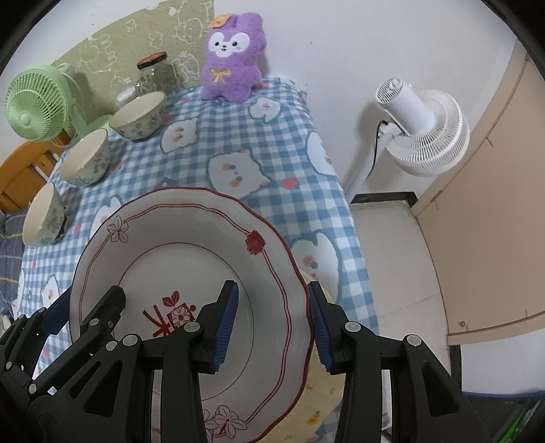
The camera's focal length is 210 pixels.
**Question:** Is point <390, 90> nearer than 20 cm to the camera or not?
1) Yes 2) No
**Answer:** 2)

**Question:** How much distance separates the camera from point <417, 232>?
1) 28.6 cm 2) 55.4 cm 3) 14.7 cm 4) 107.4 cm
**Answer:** 4)

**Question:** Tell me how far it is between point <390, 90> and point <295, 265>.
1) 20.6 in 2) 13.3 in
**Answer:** 1)

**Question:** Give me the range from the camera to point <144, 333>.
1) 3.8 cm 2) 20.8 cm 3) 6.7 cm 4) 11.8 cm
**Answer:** 4)

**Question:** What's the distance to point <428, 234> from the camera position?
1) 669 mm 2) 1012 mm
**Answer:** 2)

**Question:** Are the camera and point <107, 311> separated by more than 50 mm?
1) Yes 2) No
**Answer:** 1)

